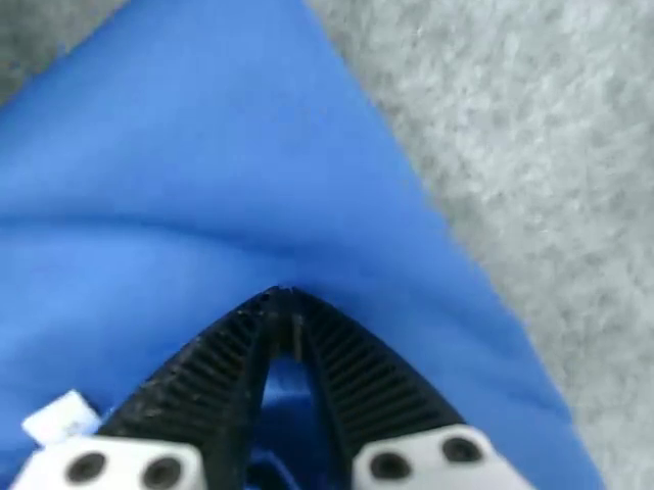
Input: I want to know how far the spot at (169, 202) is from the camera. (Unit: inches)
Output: 4.6 in
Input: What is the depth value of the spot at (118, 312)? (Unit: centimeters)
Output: 13.0 cm
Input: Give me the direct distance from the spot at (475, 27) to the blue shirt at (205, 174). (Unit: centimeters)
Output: 7.2 cm
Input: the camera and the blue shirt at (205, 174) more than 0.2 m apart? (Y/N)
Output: N
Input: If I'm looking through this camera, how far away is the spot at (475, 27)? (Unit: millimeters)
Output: 108 mm
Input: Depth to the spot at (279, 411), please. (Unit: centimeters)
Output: 14.2 cm
